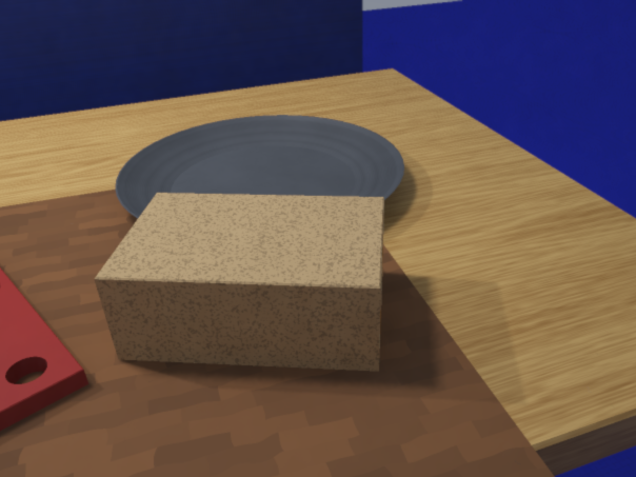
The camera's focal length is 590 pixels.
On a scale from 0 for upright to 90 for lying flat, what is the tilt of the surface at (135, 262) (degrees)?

90

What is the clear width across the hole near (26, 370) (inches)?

0.8

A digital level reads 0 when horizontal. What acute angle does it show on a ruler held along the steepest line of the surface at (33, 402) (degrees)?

89

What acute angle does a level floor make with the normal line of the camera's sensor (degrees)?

32

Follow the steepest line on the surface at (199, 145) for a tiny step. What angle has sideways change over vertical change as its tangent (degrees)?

70

